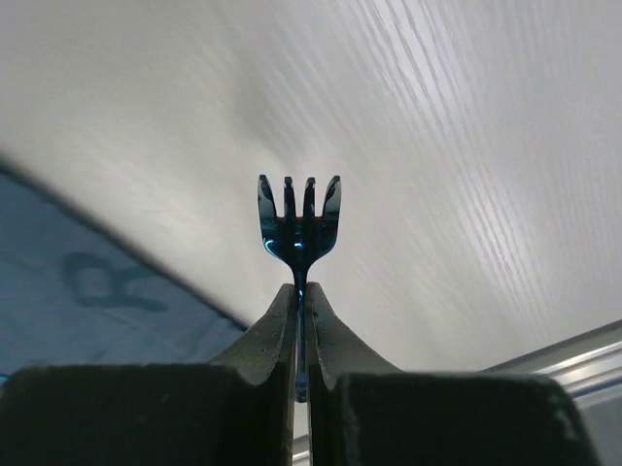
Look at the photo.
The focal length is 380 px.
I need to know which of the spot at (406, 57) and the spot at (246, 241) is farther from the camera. The spot at (246, 241)
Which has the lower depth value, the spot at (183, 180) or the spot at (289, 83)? The spot at (289, 83)
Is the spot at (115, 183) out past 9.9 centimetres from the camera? Yes
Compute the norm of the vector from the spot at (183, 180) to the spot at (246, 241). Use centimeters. About 4.9 centimetres
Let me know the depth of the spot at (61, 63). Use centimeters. About 15.5 centimetres
